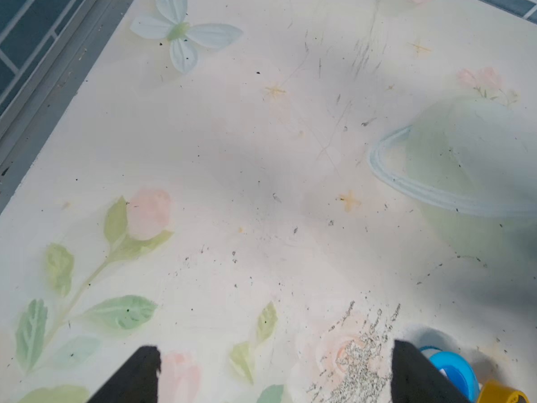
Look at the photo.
Is more or less of the blue sealing tape found on the photo's right half than on its left half?
more

Tapping the blue sealing tape on its left edge sends it which way, toward the centre or away from the centre of the image?
away from the centre

